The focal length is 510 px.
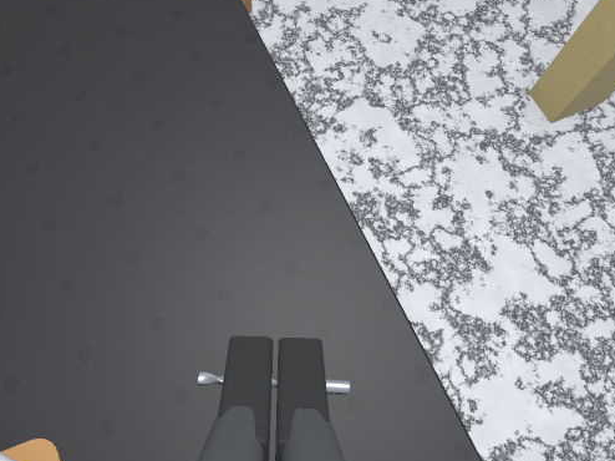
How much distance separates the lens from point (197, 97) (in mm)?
354

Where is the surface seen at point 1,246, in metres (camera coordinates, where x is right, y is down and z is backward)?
(-0.194, 0.010, -0.308)

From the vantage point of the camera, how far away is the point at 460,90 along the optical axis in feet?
4.649

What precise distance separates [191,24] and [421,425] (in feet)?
1.043

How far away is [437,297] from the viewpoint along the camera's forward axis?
1.208m

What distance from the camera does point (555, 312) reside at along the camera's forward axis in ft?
3.977

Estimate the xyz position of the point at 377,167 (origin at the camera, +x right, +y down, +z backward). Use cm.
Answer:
(18.0, -16.3, -132.0)

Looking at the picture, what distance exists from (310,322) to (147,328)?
0.319 ft

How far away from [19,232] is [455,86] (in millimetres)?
1318

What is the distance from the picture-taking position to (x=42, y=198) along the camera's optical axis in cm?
32.1

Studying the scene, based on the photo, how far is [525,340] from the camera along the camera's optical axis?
46.65 inches

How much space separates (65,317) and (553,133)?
138.2cm

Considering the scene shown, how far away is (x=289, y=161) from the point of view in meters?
0.340

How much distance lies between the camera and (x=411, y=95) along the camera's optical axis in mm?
1403

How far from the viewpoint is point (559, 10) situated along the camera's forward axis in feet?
5.035

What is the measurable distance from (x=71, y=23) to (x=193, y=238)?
0.203m

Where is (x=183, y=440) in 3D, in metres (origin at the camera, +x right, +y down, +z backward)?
(-0.068, 0.115, -0.277)
